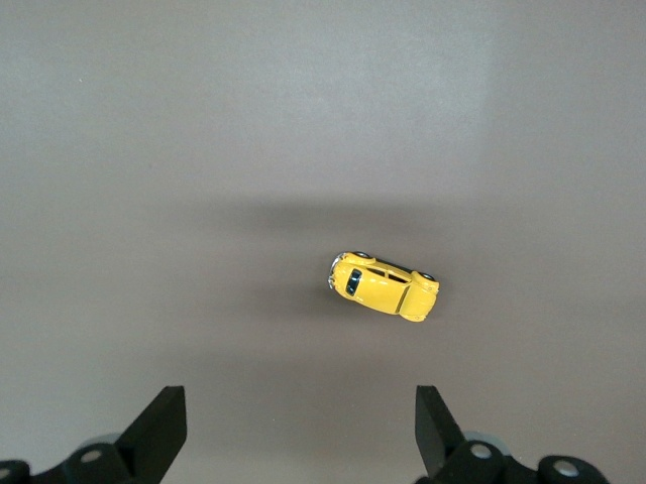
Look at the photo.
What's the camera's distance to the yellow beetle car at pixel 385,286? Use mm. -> I'd say 367 millimeters.
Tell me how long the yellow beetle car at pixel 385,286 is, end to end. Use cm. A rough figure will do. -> I'd guess 11 centimeters.
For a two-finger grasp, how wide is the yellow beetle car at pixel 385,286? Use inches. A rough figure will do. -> Somewhere near 2 inches.
